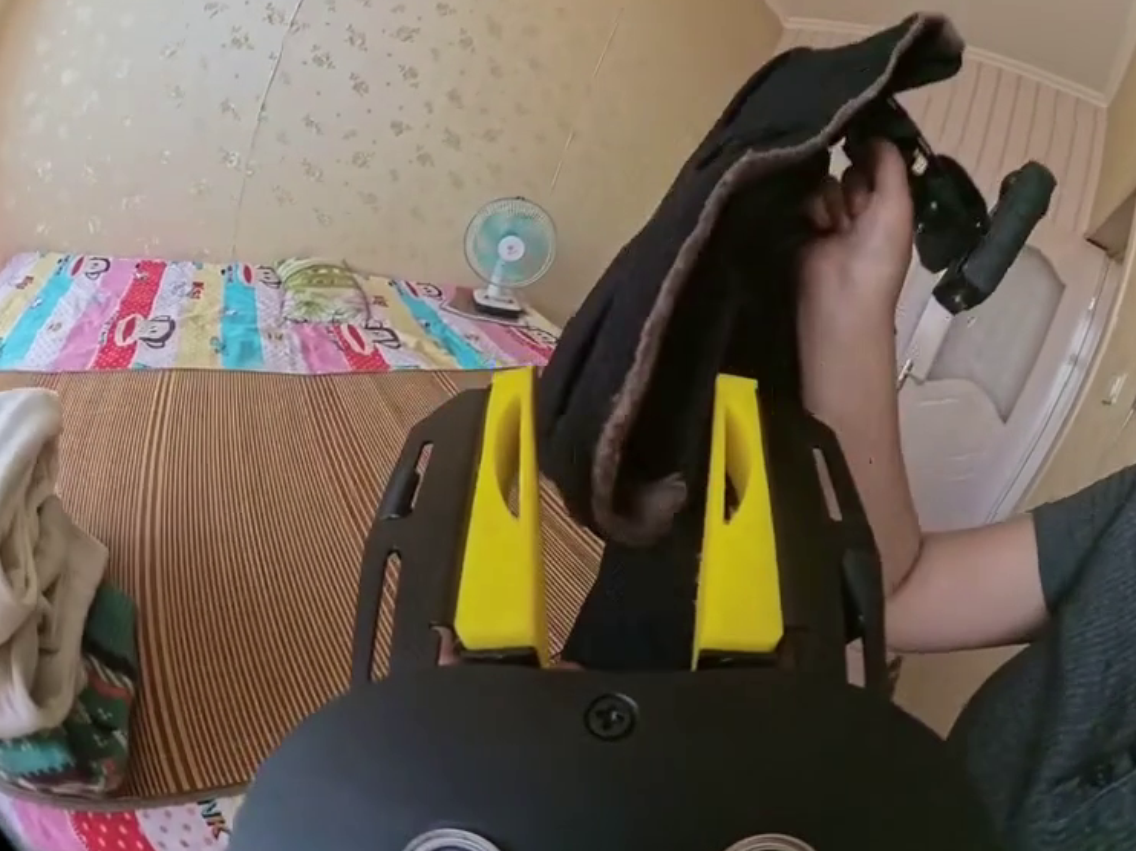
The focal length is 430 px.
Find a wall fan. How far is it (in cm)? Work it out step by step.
Position in the image: (510, 241)
Opposite edges: (467, 257), (553, 257)
Apparent size = 553 - 467 = 86 px
Real size ~ 38.1 cm
Depth = focal length * real size / apparent size = 430 * 38.1 / 86 = 190.5 cm
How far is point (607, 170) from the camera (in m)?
2.29
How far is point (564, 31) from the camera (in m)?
1.66
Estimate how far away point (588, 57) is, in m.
1.82
